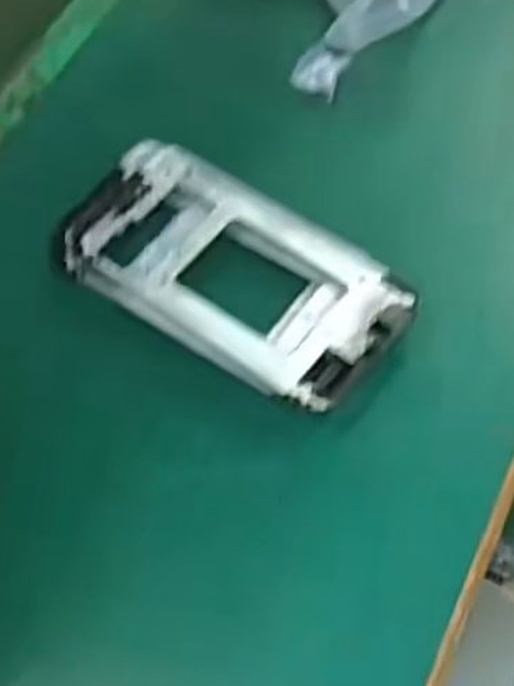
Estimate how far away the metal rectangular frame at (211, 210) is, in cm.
40.7
